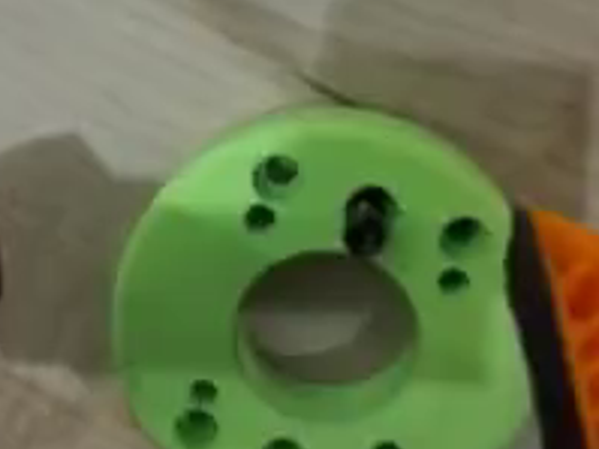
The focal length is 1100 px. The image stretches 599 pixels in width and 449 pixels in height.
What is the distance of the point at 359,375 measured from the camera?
0.242 meters

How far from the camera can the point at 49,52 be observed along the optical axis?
0.764 feet

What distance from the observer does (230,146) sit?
0.714 feet

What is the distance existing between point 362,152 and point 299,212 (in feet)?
0.057

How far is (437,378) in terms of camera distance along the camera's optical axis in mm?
226

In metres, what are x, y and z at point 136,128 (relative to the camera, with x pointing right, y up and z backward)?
(-0.035, 0.021, -0.236)

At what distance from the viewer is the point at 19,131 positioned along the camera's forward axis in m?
0.237

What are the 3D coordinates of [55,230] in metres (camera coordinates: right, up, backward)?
(-0.054, -0.001, -0.242)

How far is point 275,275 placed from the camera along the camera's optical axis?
242 mm

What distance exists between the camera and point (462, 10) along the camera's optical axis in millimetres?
229

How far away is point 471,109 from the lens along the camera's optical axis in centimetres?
23.4

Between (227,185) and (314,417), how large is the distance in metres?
0.053

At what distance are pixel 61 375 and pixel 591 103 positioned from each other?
0.431 feet

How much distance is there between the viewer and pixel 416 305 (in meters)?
0.224

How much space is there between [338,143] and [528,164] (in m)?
0.046

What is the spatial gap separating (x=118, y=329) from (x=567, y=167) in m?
0.101

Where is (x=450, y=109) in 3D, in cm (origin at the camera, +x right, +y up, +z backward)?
(3.1, 2.4, -23.4)
